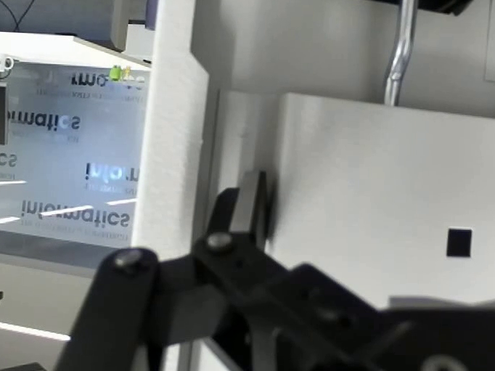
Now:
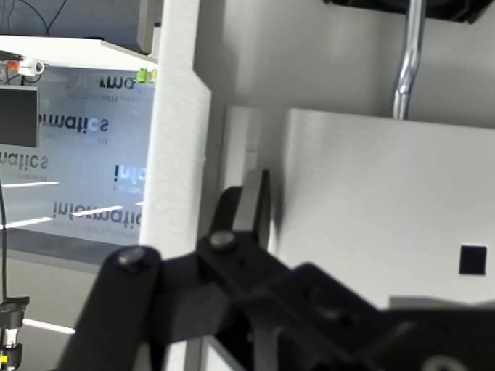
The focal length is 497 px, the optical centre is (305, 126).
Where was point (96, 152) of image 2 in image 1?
[67, 149]
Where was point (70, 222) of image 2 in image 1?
[39, 221]
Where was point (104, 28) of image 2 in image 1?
[76, 24]
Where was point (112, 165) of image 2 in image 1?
[83, 163]
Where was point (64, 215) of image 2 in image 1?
[33, 215]
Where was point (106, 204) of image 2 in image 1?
[77, 203]
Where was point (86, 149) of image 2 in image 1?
[56, 146]
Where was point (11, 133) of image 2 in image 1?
out of view
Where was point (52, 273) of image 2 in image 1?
[20, 273]
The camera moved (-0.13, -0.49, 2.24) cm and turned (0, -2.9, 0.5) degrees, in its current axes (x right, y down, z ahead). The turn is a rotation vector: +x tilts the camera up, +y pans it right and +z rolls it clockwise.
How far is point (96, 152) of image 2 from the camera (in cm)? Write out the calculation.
In image 1: (67, 149)
Lens distortion: small
Corrected for the turn = (67, 149) rotated by (0, 2.9, -0.5) degrees = (97, 150)
Disparity in y = 150 - 152 = -2 px, too small to triangulate
Depth: about 318.2 cm
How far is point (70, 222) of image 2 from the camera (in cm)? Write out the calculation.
In image 1: (39, 221)
Lens distortion: small
Corrected for the turn = (39, 221) rotated by (0, 2.9, -0.5) degrees = (71, 221)
Disparity in x = 71 - 70 = 1 px, too small to triangulate
Depth: about 318.2 cm
